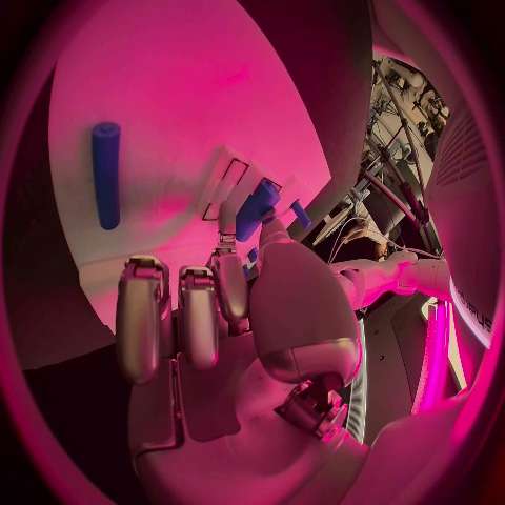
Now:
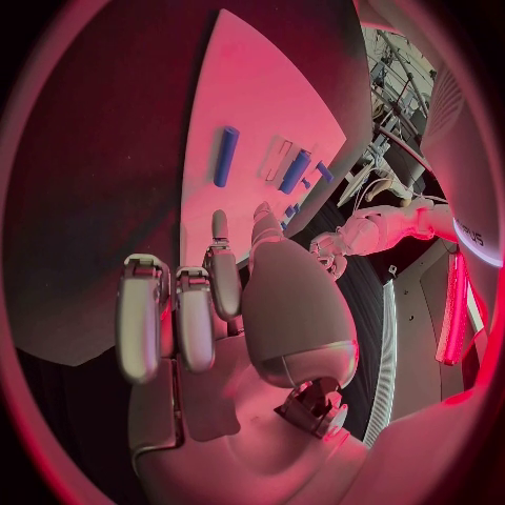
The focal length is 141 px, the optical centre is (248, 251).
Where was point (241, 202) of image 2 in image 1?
[171, 244]
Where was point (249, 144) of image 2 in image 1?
[166, 158]
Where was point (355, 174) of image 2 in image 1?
[333, 216]
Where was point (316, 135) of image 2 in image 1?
[293, 163]
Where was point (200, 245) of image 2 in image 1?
hidden
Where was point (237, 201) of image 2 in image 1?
[163, 243]
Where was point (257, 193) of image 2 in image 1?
[197, 233]
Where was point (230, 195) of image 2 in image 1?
[149, 235]
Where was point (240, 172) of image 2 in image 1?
[157, 203]
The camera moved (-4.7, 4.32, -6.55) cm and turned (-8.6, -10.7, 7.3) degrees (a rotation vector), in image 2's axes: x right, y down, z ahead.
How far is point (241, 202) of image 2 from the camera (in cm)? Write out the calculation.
In image 1: (171, 244)
Lens distortion: too large to triangulate
Depth ≈ 21.8 cm
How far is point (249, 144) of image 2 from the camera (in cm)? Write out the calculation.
In image 1: (166, 158)
Lens distortion: too large to triangulate
Depth ≈ 14.2 cm
